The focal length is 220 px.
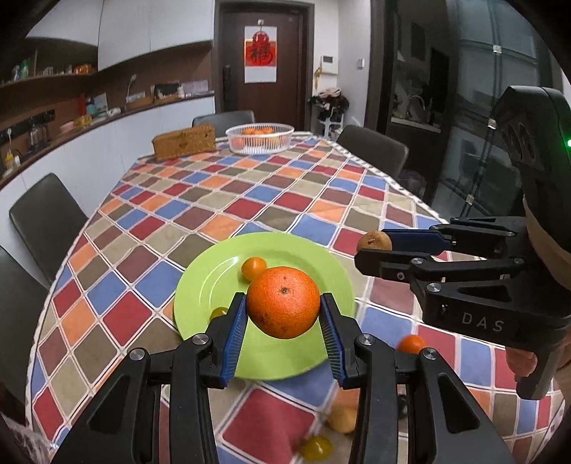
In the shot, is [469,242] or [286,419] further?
[286,419]

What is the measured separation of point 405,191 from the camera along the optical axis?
0.54m

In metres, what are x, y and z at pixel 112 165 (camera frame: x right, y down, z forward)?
(-1.359, -0.615, 1.277)

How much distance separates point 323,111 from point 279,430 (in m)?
2.26

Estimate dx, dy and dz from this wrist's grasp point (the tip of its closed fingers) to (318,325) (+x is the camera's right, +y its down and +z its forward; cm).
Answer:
(4.0, 5.7, 10.0)

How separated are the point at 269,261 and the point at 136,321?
20.8 cm

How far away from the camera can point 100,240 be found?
356 mm

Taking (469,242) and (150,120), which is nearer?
(469,242)

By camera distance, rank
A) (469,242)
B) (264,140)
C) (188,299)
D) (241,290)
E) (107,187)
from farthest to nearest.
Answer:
1. (107,187)
2. (264,140)
3. (241,290)
4. (188,299)
5. (469,242)

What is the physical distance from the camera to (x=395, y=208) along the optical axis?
46.0cm

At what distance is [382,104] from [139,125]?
208.8 cm

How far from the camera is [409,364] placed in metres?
0.06

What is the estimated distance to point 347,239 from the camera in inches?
14.45

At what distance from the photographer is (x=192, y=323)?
22.1 cm

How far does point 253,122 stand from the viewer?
1.11 metres

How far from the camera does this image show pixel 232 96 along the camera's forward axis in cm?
184.0

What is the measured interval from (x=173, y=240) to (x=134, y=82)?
80.68 inches

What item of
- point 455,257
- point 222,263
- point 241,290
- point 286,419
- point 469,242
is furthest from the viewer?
point 455,257

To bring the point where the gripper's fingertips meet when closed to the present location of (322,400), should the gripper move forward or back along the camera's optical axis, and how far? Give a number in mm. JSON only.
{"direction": "forward", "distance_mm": 42}

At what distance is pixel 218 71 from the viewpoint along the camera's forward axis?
59.67 inches

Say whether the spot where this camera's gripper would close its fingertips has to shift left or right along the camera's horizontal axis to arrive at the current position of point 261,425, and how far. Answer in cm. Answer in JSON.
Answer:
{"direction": "left", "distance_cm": 2.0}

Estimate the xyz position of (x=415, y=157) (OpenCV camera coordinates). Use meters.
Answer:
(1.480, -0.949, 1.994)

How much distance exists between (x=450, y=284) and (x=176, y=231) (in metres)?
0.41

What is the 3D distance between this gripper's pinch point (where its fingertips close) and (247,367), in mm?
107

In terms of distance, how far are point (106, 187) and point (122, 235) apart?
1.33 m

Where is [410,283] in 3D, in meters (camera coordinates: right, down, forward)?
(0.070, 0.022, 0.104)
